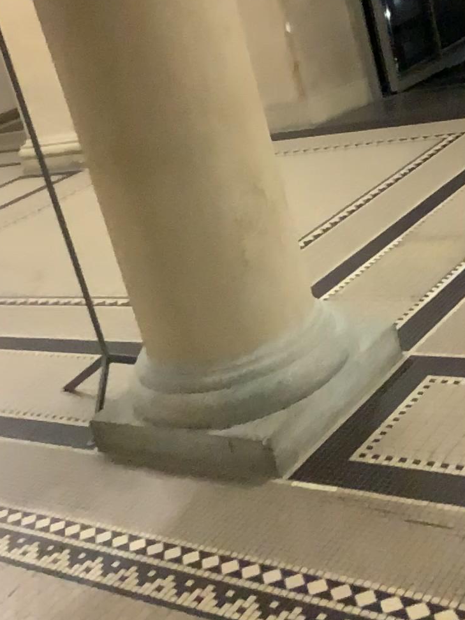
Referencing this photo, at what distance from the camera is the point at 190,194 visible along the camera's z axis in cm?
274

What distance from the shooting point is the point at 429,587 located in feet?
7.17

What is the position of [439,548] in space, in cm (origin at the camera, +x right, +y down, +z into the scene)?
(46, 53, 230)

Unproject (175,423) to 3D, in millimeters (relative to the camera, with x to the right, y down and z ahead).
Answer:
(-162, 326, 2962)

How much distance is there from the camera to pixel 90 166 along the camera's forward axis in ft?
9.21

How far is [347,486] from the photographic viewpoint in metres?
2.65

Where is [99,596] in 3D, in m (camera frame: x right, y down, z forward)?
(-0.32, 0.68, 2.49)

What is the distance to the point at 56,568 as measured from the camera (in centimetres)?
265

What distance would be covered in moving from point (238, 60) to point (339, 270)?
153 centimetres

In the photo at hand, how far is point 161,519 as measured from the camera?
107 inches

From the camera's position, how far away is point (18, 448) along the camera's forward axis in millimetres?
3424

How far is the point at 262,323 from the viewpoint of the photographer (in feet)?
9.53

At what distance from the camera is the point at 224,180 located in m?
2.77
